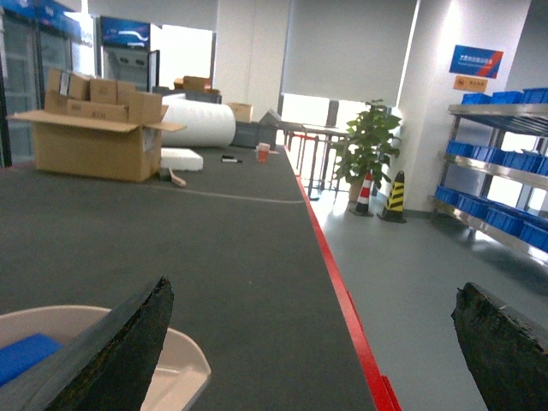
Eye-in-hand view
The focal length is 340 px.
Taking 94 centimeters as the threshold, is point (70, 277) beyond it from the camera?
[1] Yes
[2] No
[2] No
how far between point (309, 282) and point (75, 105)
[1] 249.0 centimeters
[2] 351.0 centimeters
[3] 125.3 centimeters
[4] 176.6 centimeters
[3] 125.3 centimeters
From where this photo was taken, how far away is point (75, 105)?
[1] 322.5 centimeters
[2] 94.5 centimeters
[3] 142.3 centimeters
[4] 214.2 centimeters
[3] 142.3 centimeters
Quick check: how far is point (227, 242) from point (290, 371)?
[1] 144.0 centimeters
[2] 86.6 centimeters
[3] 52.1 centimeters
[3] 52.1 centimeters
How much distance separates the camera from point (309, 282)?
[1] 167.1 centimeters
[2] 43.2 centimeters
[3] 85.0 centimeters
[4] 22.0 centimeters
[3] 85.0 centimeters
